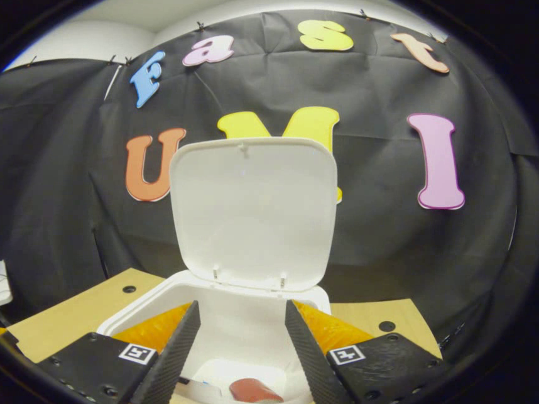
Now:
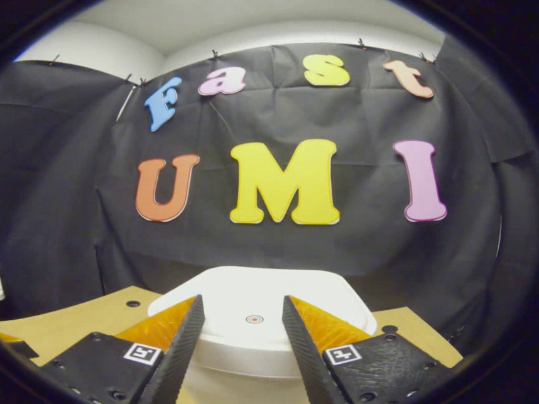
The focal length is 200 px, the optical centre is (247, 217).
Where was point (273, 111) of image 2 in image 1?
[265, 77]
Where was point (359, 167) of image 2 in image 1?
[367, 140]
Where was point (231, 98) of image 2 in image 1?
[218, 66]
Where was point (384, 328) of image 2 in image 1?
[382, 324]
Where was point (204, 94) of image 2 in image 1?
[189, 65]
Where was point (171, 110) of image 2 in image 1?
[155, 85]
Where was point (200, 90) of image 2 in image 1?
[184, 62]
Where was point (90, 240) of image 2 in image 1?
[87, 225]
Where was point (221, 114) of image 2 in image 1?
[207, 83]
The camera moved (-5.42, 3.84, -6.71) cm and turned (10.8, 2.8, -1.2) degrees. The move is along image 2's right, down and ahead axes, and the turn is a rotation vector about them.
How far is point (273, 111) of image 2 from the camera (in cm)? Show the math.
In image 1: (265, 77)
Lens distortion: too large to triangulate
Estimated depth ~ 63.3 cm
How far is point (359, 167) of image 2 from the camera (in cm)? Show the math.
In image 1: (367, 140)
Lens distortion: too large to triangulate
Estimated depth ~ 53.2 cm
